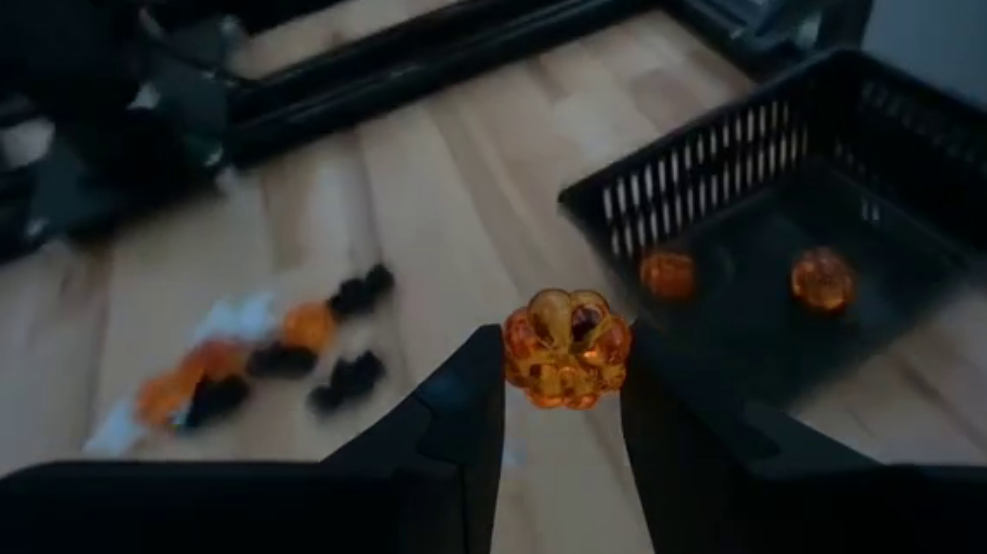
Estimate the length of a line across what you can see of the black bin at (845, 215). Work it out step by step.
Real size ~ 14.7 cm
Edge pixels: (646, 319), (971, 104)
Size in pixels = sqrt((971 - 646)**2 + (319 - 104)**2) = 390 px
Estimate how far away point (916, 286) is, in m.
0.222
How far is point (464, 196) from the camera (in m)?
0.308
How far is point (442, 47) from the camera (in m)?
0.380
